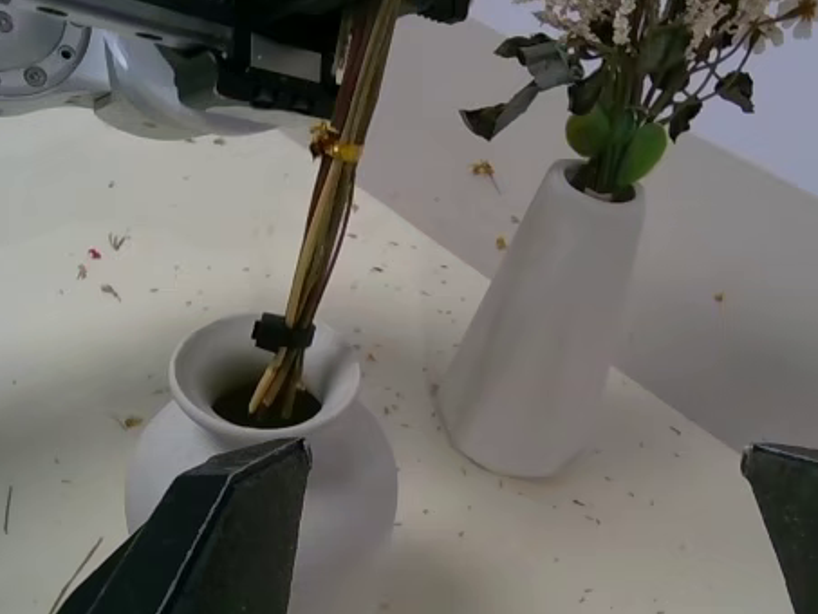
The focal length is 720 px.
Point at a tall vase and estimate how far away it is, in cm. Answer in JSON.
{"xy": [519, 400], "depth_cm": 31.4}
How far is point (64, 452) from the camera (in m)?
0.297
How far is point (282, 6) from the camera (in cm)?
15.8
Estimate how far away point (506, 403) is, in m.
0.317
